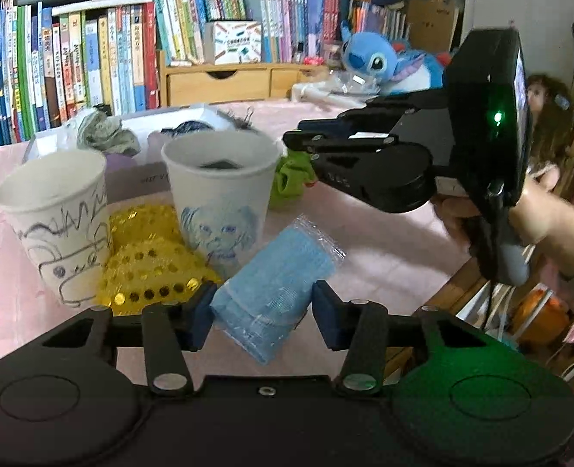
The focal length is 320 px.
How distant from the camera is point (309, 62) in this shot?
72.3 cm

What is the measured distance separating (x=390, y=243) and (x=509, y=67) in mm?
207

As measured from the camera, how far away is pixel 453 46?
2.232 ft

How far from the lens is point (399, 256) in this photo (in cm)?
26.9

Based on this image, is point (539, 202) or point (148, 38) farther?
point (148, 38)

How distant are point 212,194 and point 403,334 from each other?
0.128 metres

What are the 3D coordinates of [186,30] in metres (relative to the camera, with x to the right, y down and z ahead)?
(-0.213, -0.432, 0.570)

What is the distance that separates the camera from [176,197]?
192mm

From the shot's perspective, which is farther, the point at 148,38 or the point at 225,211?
the point at 148,38

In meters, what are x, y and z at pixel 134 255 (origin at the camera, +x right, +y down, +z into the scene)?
(-0.091, 0.014, 0.179)

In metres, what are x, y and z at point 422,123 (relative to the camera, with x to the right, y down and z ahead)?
(0.090, -0.070, 0.190)

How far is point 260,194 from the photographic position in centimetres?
19.5

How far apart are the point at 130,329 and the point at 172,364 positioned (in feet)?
0.098

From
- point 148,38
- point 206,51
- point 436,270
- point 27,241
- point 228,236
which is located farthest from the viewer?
point 206,51

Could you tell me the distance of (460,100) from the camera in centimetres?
10.8

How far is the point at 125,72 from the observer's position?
0.522 metres

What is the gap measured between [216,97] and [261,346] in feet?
1.994

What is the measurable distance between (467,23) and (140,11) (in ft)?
2.609

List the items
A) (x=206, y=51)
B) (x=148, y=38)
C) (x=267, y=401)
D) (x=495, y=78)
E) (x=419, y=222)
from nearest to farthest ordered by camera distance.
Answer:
1. (x=267, y=401)
2. (x=495, y=78)
3. (x=419, y=222)
4. (x=148, y=38)
5. (x=206, y=51)

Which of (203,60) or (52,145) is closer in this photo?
(52,145)

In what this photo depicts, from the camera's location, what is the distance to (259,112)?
0.594 meters

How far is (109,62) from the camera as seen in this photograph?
1.623 ft

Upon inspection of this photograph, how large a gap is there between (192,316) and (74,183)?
135 millimetres
